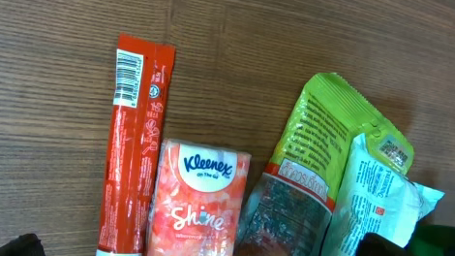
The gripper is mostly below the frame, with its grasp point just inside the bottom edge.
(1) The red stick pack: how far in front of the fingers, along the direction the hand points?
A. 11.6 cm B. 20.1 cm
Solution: A
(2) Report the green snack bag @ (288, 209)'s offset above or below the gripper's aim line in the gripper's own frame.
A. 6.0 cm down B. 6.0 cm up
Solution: A
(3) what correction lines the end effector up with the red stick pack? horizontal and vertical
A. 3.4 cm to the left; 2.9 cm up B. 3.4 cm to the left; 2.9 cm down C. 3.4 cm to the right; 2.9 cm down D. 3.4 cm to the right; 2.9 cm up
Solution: A
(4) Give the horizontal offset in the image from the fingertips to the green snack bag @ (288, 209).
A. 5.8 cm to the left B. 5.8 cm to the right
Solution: B
